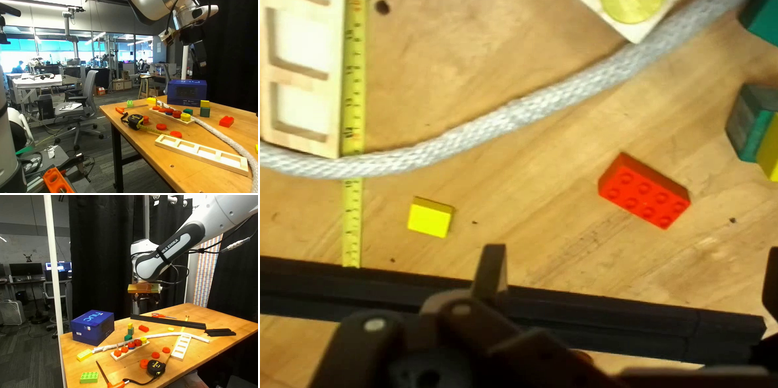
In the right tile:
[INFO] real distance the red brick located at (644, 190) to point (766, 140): 91 millimetres
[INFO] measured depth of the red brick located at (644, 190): 351 millimetres
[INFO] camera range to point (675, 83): 322 millimetres
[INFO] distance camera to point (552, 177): 378 millimetres
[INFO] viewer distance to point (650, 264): 422 millimetres
